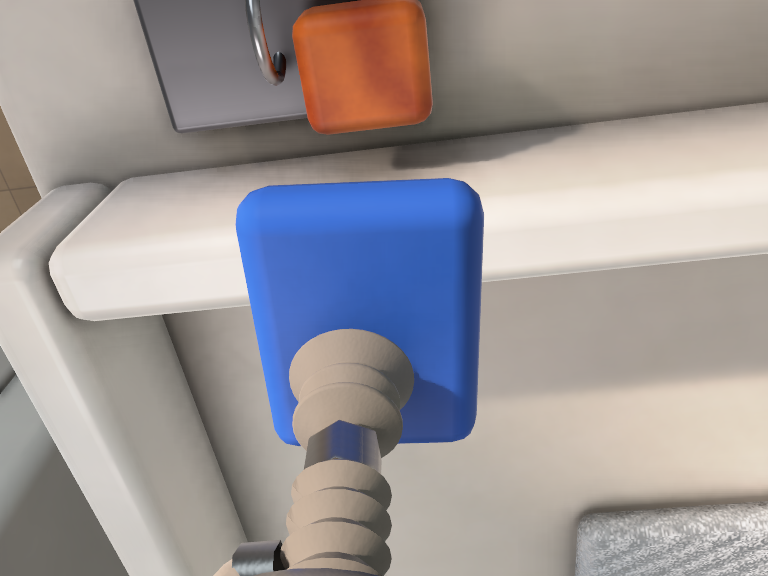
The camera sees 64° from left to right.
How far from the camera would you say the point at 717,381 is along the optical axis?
40.8 centimetres

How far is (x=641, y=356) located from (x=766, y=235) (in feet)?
0.525

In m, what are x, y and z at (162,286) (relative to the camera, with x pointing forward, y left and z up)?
(0.270, 0.097, 0.001)

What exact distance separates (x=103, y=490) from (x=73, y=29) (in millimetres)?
240

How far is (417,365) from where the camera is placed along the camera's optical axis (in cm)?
12.1

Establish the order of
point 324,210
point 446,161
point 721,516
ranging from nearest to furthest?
point 324,210
point 446,161
point 721,516

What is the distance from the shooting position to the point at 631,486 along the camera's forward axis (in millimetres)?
462

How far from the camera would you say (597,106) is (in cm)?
31.5

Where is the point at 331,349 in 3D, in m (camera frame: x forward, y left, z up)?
(0.116, 0.010, -0.012)

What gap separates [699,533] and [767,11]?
0.351 m

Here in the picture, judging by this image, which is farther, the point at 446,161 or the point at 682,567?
the point at 682,567

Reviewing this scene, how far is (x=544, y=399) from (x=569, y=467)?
71mm

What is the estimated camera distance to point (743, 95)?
0.311 meters

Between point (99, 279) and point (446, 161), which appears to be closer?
point (99, 279)

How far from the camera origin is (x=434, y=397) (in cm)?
12.5

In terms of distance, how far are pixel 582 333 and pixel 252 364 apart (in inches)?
8.40

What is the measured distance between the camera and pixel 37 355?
0.291 m

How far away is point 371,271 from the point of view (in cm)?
11.0

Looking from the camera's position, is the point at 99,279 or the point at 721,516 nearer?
the point at 99,279

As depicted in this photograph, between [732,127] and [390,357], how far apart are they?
25.1 centimetres

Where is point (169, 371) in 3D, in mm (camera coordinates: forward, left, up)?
(389, 135, -53)

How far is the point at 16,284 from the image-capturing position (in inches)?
10.65

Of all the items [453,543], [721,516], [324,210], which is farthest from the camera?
[453,543]
